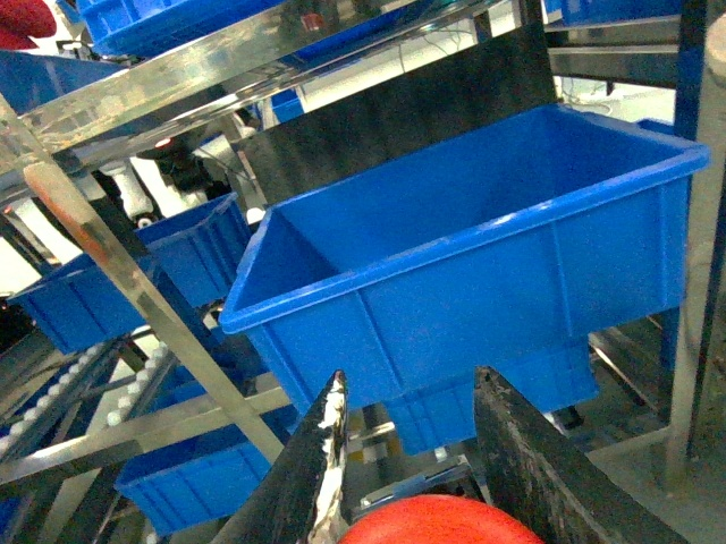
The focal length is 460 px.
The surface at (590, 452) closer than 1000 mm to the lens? Yes
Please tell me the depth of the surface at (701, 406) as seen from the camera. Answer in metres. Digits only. 0.826
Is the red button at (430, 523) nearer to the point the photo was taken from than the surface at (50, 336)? Yes
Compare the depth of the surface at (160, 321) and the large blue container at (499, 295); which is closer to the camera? large blue container at (499, 295)
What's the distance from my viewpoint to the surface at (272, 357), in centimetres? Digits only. 45.0
